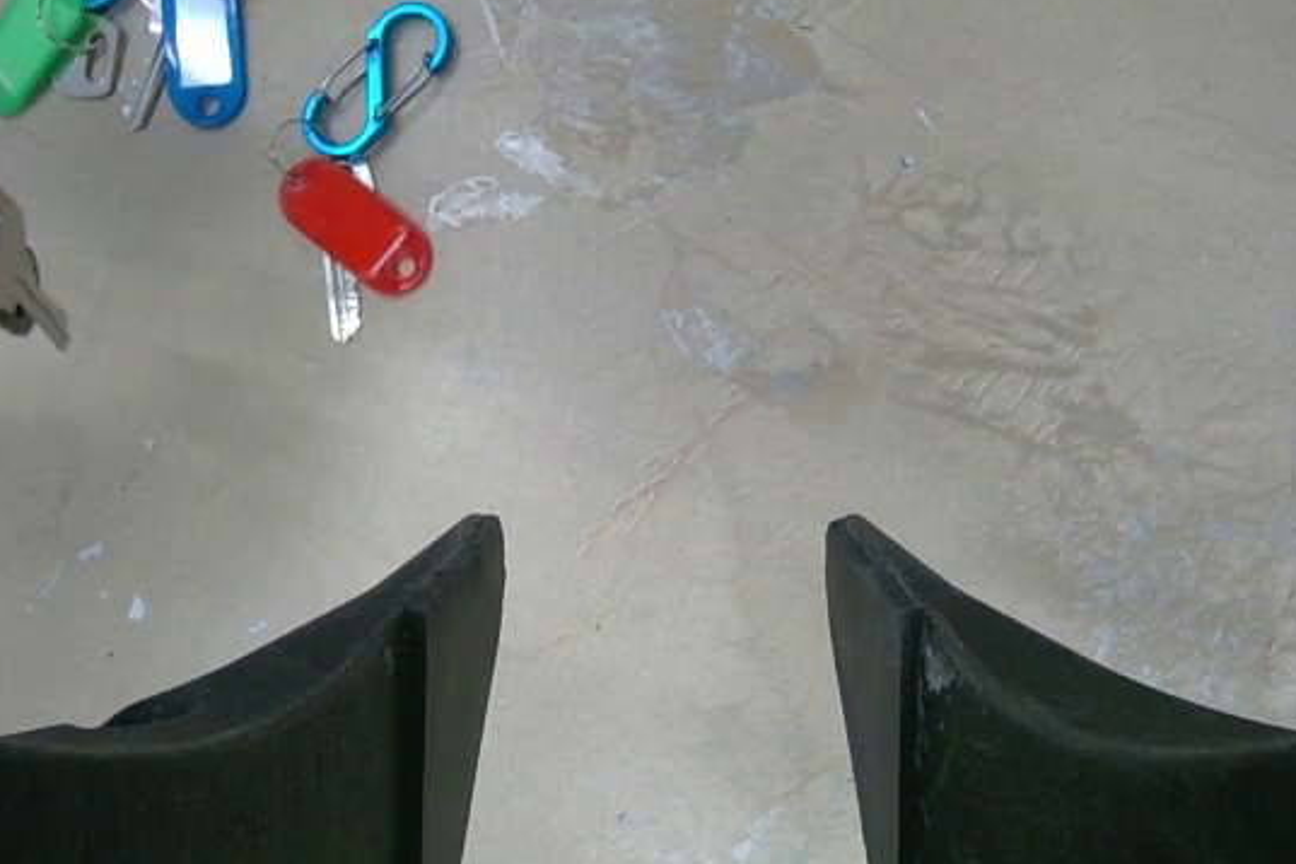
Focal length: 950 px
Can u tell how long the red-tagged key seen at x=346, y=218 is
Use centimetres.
Approximately 5.0 cm.
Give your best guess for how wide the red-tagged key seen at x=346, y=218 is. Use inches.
Approximately 0.9 in.
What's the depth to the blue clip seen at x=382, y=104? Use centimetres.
Approximately 26.5 cm.
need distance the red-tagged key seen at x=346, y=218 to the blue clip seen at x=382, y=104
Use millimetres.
Approximately 33 mm.
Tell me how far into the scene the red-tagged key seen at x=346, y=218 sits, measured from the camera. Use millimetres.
Approximately 266 mm.
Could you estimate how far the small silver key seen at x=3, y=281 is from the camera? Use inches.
Approximately 7.6 in.
